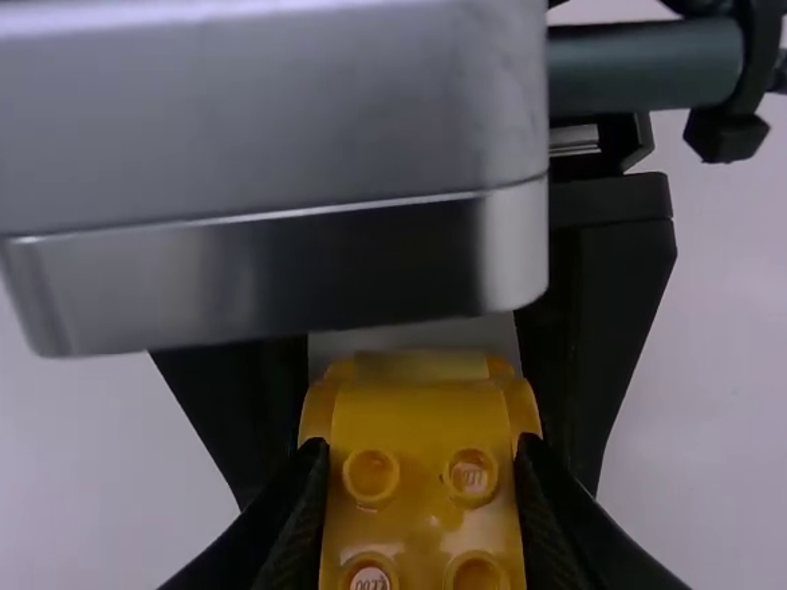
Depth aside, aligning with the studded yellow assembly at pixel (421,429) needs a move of 0.0 in left and 0.3 in up.
